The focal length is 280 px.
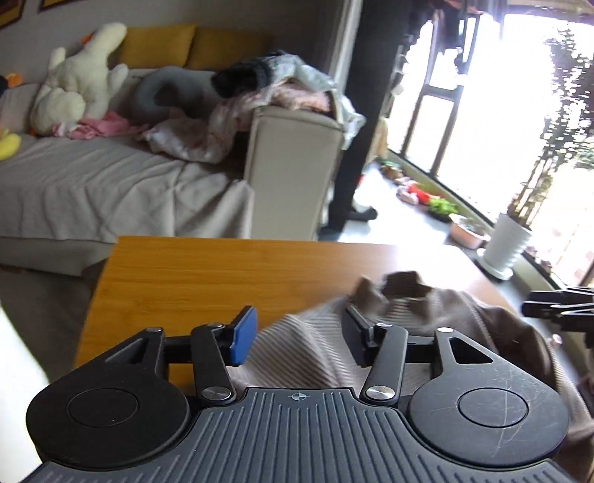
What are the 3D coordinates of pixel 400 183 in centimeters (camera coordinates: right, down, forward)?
(102.5, -62.0, 258.8)

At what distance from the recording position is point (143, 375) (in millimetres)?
62

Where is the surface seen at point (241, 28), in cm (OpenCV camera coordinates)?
(-28.5, -109.8, 106.9)

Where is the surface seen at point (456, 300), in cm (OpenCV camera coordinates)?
(17.8, 6.1, 27.1)

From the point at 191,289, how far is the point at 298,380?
14.6cm

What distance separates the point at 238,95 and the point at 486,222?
7.080ft

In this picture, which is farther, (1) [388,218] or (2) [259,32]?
(1) [388,218]

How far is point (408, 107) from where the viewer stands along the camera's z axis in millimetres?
3072

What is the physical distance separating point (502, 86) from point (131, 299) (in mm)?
2854

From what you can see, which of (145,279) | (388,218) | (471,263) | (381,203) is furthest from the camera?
(381,203)

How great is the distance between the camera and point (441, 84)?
2.431 meters

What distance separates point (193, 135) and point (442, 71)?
117.59 inches

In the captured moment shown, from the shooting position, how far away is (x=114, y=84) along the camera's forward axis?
2.690 feet

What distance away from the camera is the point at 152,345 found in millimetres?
81

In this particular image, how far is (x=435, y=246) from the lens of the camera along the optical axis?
46.6cm

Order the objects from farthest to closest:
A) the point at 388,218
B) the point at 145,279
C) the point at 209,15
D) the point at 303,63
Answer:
the point at 388,218 → the point at 209,15 → the point at 303,63 → the point at 145,279

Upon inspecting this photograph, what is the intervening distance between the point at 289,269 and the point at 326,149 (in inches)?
18.43

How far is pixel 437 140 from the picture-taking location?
266.4 cm

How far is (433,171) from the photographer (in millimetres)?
2670

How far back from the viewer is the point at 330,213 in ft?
4.700

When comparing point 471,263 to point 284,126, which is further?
point 284,126

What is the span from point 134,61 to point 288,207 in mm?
1084

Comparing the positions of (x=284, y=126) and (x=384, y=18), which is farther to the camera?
(x=384, y=18)
